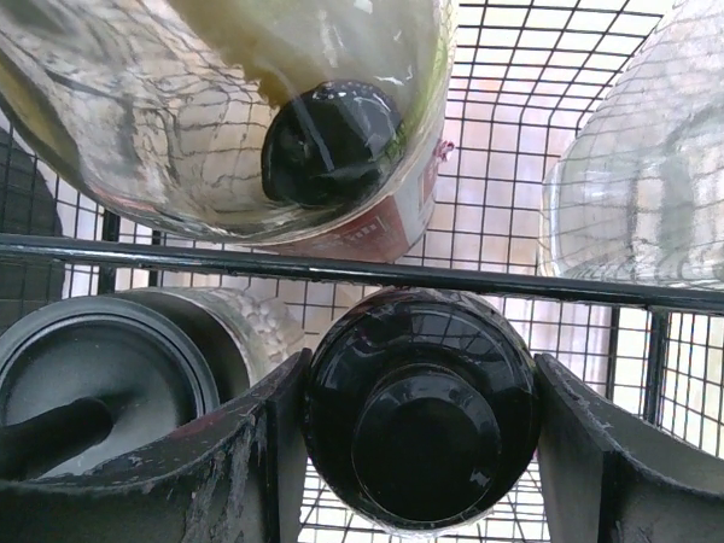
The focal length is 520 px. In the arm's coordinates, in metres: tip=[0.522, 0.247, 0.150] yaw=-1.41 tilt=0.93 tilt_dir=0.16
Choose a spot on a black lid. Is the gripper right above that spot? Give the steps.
Black lid: at (97, 346)
Going straight down, the gripper lands at: (426, 364)
Offset right in the image ≈ -0.079 m
Offset up in the image ≈ 0.006 m
Image right, in the arm's axes = (cos(yaw), sin(yaw)) = (cos(-1.41), sin(-1.41)) = (0.160, -0.987)
Image up, in the arm's axes = (-sin(yaw), cos(yaw)) = (0.987, 0.160)
Move = offset right × image right + offset up × image up = -0.079 × (0.160, -0.987) + 0.006 × (0.987, 0.160) = (-0.007, 0.079) m
Target = tip + move = (0.522, 0.247) + (-0.007, 0.079) = (0.515, 0.326) m
Distance to move = √((-0.007)² + 0.079²) = 0.079 m
Lined up (within 0.02 m)? 0.079 ≥ 0.02, so no
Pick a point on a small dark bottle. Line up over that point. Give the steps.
Small dark bottle: at (420, 425)
Going straight down, the gripper lands at: (426, 364)
Offset right in the image ≈ -0.001 m
Offset up in the image ≈ -0.006 m
Image right, in the arm's axes = (cos(yaw), sin(yaw)) = (cos(-1.41), sin(-1.41)) = (0.160, -0.987)
Image up, in the arm's axes = (-sin(yaw), cos(yaw)) = (0.987, 0.160)
Move = offset right × image right + offset up × image up = -0.001 × (0.160, -0.987) + (-0.006) × (0.987, 0.160) = (-0.006, 0.000) m
Target = tip + move = (0.522, 0.247) + (-0.006, 0.000) = (0.516, 0.247) m
Distance to move = √((-0.006)² + 0.000²) = 0.006 m
Lined up before moving (within 0.02 m)? 0.006 < 0.02, so yes
